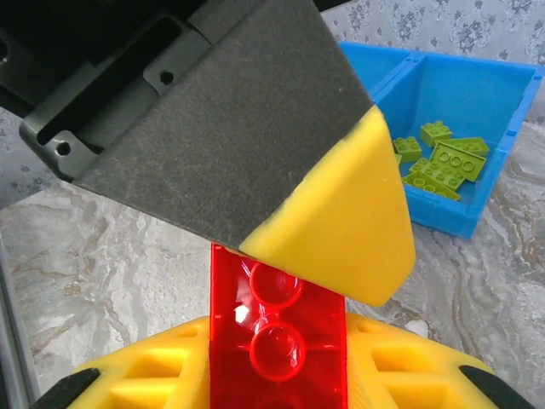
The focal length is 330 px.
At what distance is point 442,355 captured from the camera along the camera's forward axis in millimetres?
65

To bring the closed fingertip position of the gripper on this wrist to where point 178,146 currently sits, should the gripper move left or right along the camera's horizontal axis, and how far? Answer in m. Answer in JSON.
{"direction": "left", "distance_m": 0.017}

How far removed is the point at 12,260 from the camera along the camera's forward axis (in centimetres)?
42.4

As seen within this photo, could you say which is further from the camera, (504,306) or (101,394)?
(504,306)

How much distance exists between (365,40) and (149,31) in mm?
732

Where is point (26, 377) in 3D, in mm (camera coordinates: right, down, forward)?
(-233, 162, 311)

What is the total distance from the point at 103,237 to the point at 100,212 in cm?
5.4

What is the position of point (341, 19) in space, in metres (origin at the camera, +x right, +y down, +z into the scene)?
(0.147, -0.399, 0.710)

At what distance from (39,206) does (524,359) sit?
2.031ft

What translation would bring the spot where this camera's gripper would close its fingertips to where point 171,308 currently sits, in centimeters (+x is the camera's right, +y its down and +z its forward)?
(-10.8, 7.3, 25.4)

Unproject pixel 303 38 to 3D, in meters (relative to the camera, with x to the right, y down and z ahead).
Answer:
(0.005, -0.029, 0.057)

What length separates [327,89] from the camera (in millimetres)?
57

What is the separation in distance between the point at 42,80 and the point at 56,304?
38.6 cm

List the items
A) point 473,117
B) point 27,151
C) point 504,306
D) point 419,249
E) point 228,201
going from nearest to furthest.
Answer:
point 228,201 → point 504,306 → point 419,249 → point 473,117 → point 27,151

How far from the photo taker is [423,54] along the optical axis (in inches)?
18.44

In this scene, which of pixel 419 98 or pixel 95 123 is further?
pixel 419 98

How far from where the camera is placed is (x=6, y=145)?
0.53 meters

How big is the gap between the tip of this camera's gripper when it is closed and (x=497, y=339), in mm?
287

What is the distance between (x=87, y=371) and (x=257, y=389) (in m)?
0.04

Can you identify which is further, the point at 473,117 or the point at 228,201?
the point at 473,117

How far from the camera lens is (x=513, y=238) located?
361mm

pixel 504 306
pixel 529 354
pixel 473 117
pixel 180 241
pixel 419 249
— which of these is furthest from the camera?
pixel 473 117

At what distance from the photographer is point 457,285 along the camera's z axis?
32.8 centimetres

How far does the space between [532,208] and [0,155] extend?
76.1 cm

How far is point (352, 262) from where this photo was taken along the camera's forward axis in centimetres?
6.5

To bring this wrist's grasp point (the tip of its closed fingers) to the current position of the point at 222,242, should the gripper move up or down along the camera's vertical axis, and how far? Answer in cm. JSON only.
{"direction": "up", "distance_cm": 2.9}

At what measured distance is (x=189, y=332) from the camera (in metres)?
0.08
